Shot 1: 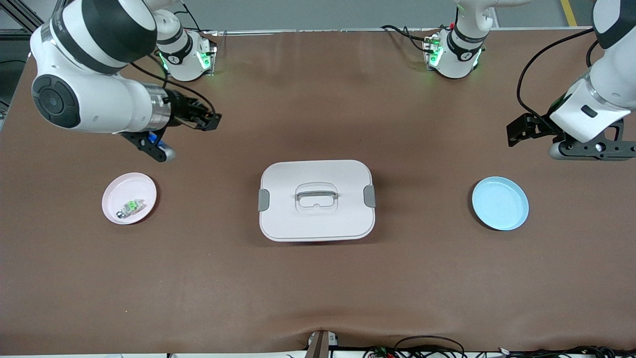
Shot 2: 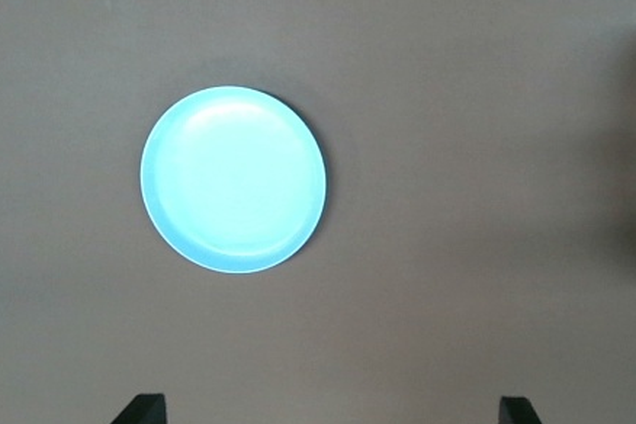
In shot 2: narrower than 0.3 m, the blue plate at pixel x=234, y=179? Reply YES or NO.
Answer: YES
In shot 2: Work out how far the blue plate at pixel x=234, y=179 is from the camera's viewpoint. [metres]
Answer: 0.563 m
